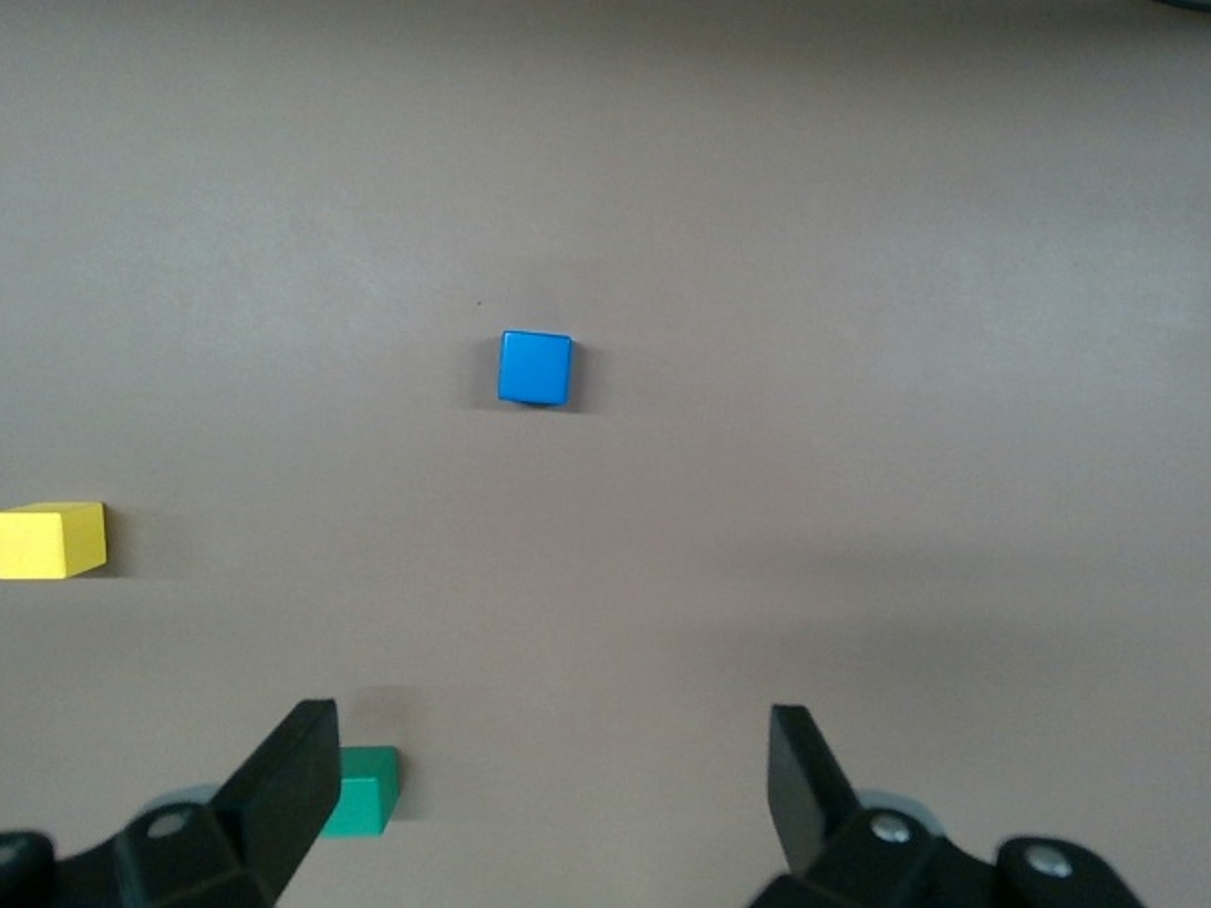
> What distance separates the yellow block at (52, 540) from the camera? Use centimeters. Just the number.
51.3
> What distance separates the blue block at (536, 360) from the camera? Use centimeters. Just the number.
52.6
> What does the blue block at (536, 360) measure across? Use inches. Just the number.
2.0
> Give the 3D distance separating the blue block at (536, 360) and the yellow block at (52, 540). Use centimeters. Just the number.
36.6
